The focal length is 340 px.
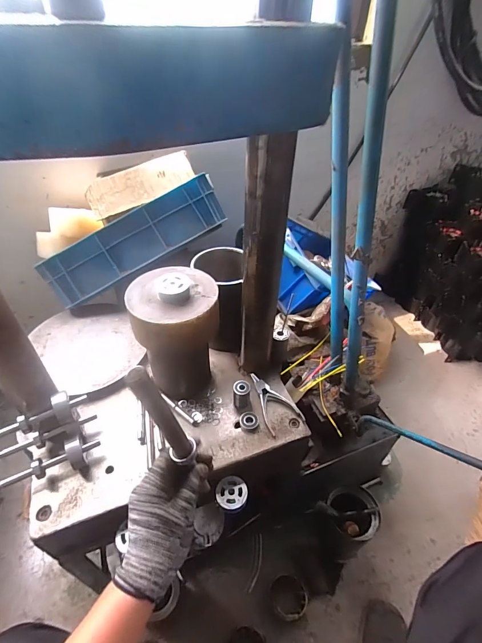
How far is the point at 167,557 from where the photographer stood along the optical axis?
0.355m

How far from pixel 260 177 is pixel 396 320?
1.311m

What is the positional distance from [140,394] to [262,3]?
40.2 cm

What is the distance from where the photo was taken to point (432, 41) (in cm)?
94.0

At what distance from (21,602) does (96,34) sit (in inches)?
41.69

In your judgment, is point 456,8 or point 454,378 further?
point 454,378

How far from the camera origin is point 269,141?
0.401 m

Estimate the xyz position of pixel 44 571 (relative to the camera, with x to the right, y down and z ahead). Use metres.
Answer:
(-0.467, 0.597, 0.799)

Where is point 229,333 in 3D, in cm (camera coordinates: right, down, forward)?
(-2.6, 2.7, 74.7)

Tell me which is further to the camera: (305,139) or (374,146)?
(305,139)

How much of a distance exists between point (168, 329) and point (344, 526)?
0.609 metres

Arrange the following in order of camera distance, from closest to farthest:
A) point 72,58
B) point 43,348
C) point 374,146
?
point 72,58 → point 374,146 → point 43,348

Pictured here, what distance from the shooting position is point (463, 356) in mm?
1313

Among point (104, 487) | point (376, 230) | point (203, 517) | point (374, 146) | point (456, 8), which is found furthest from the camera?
point (376, 230)

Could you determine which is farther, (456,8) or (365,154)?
(456,8)

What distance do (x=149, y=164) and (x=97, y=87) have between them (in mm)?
532

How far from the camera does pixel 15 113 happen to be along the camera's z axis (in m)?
0.258

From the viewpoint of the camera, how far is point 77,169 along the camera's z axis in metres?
0.879

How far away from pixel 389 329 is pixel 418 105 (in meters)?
0.745

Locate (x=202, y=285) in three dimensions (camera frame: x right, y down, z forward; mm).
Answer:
(-64, -59, 558)

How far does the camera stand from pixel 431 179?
1.421m

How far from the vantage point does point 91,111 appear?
0.279 m

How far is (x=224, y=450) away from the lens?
1.888 feet
